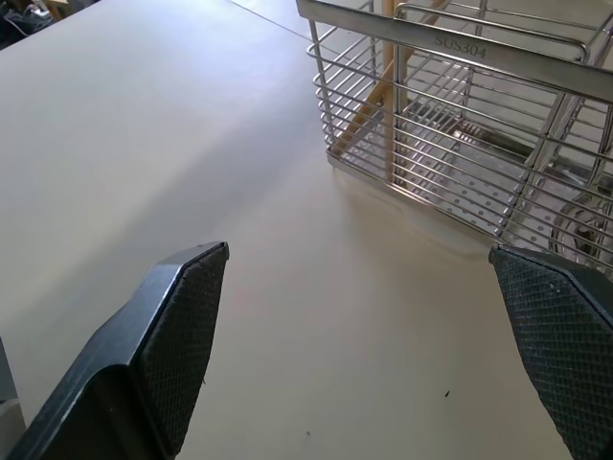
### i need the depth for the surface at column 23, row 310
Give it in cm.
I'd estimate 28.0 centimetres.

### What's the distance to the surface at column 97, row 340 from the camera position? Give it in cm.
Approximately 6.1 centimetres.

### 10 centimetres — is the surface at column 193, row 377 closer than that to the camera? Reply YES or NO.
YES

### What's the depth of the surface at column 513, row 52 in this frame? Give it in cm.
Its depth is about 13.8 centimetres.

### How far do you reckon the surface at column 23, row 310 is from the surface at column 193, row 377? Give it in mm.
Straight line: 280 millimetres.

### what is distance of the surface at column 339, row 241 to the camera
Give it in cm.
Depth: 27.5 centimetres.

